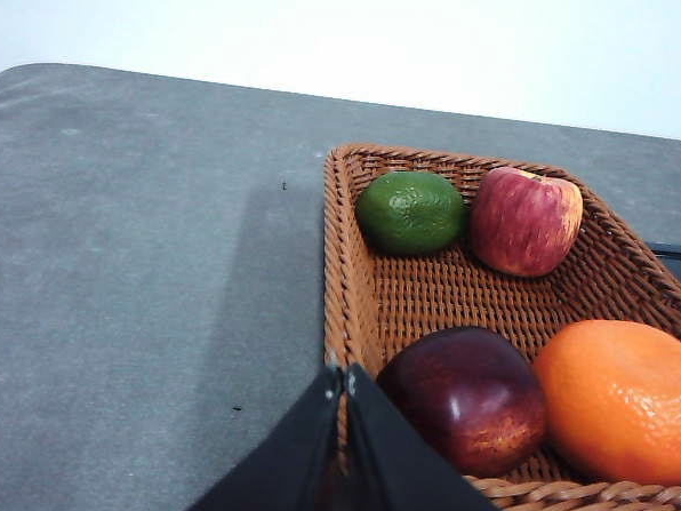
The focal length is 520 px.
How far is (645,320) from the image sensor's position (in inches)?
11.31

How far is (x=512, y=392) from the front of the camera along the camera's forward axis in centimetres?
19.6

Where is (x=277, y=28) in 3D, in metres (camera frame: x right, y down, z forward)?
(-0.080, -0.289, 0.663)

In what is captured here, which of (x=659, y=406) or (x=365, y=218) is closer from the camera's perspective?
(x=659, y=406)

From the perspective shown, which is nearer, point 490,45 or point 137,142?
point 137,142

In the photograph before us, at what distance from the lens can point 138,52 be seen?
677mm

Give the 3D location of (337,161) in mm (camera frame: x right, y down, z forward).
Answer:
(-2, -66, 364)

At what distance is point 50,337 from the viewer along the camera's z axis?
279mm

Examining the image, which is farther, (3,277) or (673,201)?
(673,201)

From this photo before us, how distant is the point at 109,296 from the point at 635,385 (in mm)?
277

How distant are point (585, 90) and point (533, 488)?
0.68 metres

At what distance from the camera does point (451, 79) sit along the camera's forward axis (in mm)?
702

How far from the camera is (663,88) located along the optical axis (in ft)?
2.34

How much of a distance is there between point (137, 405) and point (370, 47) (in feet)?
1.85

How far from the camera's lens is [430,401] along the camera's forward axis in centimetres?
19.4

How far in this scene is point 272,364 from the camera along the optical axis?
283 millimetres

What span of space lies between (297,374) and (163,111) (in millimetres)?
416
